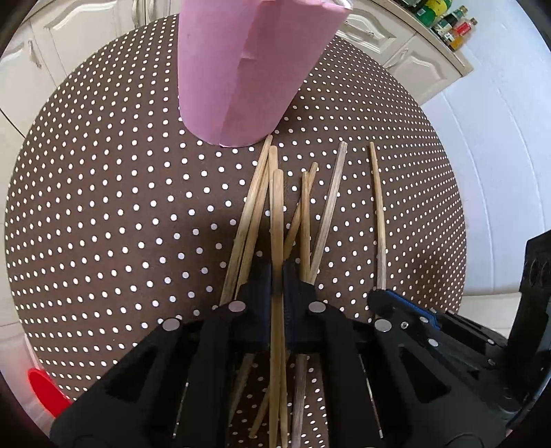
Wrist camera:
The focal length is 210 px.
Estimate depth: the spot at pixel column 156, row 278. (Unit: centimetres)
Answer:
8.8 centimetres
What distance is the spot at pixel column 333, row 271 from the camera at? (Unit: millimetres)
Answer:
118 millimetres
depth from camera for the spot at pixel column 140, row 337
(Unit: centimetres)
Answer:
7.7 centimetres
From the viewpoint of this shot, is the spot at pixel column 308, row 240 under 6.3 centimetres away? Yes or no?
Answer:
No
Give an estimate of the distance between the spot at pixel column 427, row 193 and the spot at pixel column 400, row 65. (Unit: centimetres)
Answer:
66.7 centimetres
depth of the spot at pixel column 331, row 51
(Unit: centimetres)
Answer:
17.4 centimetres
